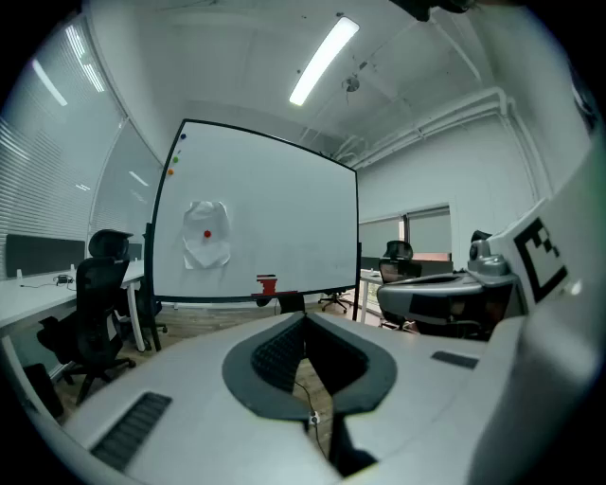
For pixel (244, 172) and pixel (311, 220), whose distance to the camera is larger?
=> Pixel (311, 220)
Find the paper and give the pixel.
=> (213, 251)
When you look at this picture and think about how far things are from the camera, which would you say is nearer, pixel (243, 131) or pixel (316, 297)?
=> Pixel (243, 131)
